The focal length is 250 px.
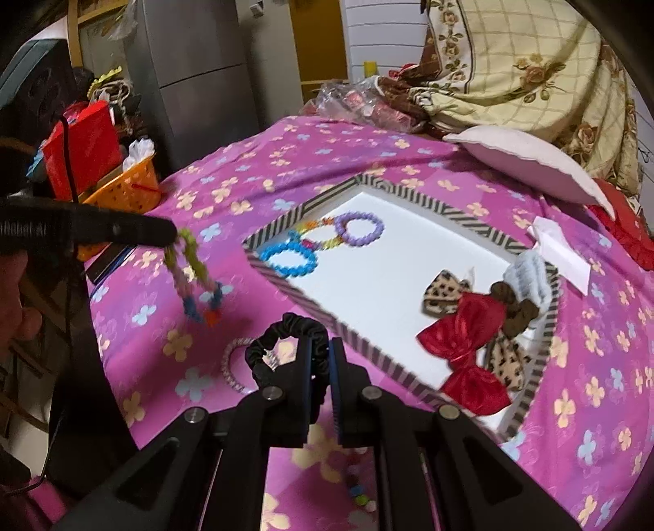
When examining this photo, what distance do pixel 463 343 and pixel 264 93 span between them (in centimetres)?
187.6

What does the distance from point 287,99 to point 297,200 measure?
143.0 centimetres

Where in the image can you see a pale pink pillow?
(527, 163)

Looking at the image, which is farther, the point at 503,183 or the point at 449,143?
the point at 449,143

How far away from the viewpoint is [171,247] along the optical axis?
0.136m

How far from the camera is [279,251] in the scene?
313 millimetres

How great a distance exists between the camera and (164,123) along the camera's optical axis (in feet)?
3.016

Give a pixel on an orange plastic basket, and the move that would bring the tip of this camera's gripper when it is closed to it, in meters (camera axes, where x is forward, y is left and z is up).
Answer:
[123,188], offset (0.268, 0.418, 0.234)

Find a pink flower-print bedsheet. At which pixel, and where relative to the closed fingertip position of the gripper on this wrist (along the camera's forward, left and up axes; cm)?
[226,391], offset (7.4, 8.3, -6.6)

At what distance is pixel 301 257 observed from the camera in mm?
305

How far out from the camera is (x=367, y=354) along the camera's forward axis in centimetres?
20.1

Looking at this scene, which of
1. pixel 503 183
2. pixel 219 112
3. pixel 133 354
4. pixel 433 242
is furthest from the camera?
pixel 219 112

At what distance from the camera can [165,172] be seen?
3.817ft

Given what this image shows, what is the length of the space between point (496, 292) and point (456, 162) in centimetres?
43.1

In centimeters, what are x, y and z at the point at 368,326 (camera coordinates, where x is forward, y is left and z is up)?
(23.3, -5.1, -4.5)

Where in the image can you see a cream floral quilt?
(531, 74)

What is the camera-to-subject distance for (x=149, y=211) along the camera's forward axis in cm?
45.6

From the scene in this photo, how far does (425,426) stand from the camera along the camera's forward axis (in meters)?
0.064

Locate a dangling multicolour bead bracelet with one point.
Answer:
(192, 282)

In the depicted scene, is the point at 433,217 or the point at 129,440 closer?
the point at 129,440

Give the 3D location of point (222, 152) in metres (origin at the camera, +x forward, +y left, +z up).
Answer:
(0.666, 0.287, 0.393)

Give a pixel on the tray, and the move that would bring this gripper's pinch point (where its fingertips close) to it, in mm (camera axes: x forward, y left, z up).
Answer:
(286, 282), offset (107, 28, 34)

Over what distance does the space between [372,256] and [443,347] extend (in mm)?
140
